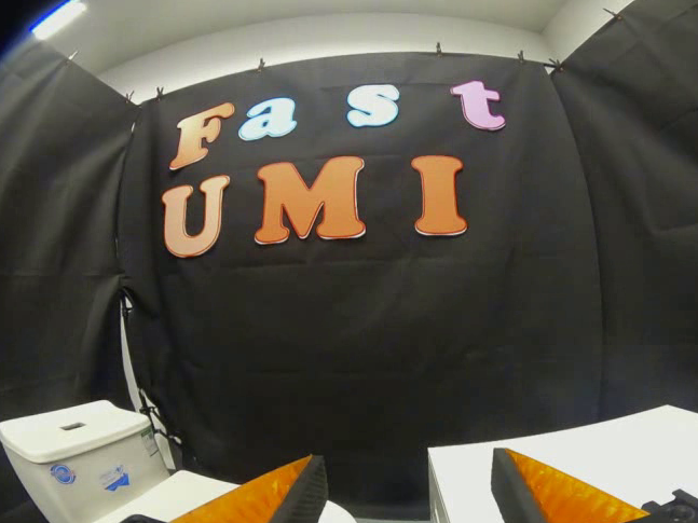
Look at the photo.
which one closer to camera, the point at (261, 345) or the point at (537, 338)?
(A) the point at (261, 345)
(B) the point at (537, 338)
(B) the point at (537, 338)
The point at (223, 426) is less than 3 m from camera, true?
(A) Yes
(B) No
(A) Yes
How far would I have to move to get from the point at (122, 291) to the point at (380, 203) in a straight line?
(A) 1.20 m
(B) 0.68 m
(A) 1.20 m
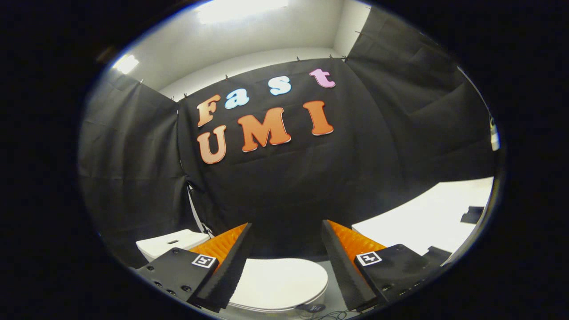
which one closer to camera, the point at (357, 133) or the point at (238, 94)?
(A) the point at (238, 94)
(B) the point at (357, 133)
(B) the point at (357, 133)
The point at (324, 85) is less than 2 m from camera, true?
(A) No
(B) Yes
(B) Yes
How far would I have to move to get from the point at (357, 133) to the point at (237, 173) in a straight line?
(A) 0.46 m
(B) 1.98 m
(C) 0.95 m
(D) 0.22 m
(C) 0.95 m
